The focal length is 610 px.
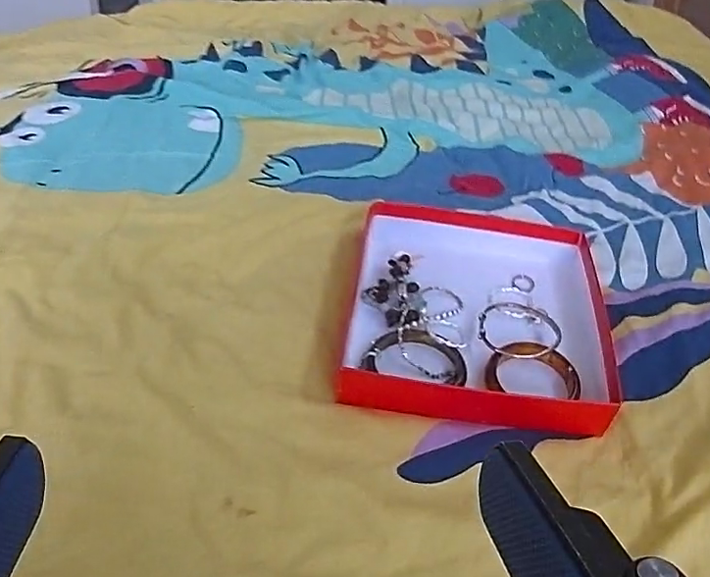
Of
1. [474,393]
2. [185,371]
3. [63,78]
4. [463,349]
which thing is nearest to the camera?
[474,393]

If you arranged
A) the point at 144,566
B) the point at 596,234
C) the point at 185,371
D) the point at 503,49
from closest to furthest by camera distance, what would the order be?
1. the point at 144,566
2. the point at 185,371
3. the point at 596,234
4. the point at 503,49

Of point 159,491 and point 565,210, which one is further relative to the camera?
point 565,210

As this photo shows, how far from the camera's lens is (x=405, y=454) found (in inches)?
15.25

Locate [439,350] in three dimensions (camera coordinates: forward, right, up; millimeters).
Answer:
(468, 67, -48)

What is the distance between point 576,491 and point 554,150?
1.661ft

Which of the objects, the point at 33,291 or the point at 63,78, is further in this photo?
the point at 63,78

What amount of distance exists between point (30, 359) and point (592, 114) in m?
0.817

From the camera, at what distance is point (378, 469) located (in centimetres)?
37.6

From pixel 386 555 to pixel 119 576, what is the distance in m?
0.154

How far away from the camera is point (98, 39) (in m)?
1.060

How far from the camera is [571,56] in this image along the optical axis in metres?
1.034

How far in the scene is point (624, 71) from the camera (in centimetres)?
90.8

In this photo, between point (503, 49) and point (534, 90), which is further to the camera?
point (503, 49)

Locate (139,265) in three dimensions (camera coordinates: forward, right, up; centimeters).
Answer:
(52.2, -19.3, 2.1)

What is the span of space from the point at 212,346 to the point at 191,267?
0.104m

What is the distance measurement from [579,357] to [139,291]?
1.217 feet

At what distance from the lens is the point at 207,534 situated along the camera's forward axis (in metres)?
0.329

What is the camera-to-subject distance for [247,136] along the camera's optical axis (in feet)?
2.396

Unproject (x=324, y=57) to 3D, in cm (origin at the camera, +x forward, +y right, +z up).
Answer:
(97.8, -4.4, 39.2)

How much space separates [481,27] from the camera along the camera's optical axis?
1172 mm

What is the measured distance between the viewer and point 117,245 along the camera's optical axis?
536 mm

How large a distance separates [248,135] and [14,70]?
58.9 cm
